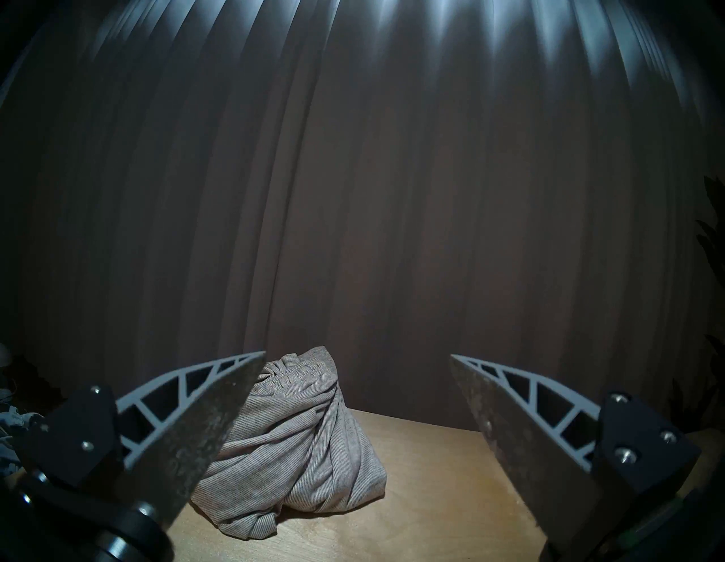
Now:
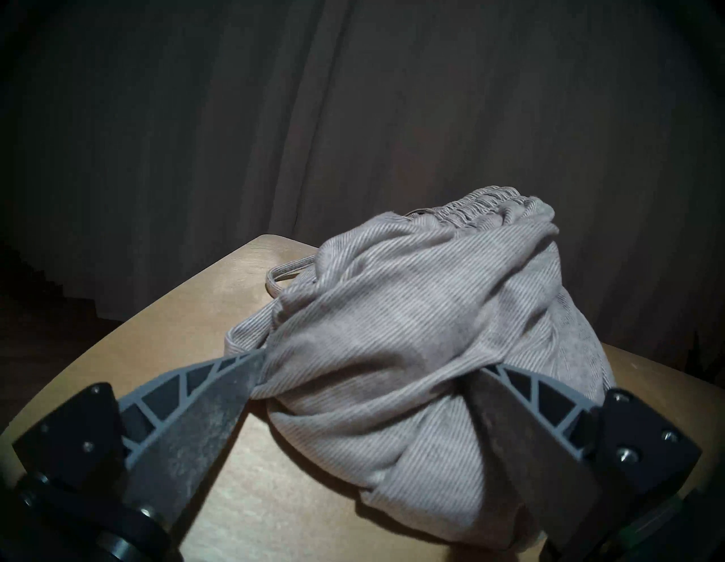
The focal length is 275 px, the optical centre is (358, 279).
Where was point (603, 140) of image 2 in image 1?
[516, 235]
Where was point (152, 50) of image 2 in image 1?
[149, 215]
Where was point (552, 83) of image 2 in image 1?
[458, 203]
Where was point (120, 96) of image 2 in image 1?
[125, 251]
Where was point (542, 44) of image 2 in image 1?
[445, 172]
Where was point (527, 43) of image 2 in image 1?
[431, 176]
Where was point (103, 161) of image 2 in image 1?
[113, 302]
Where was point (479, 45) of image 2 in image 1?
[391, 190]
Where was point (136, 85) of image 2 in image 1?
[138, 243]
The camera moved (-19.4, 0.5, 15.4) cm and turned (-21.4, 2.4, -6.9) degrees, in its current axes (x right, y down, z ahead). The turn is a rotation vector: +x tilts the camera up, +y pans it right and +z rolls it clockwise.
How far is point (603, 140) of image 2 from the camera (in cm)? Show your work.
Match in image 1: (516, 235)
Lens distortion: too large to triangulate
Estimated depth ~ 68.8 cm
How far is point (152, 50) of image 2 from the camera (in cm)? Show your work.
Match in image 1: (149, 215)
Lens distortion: too large to triangulate
Estimated depth ~ 66.8 cm
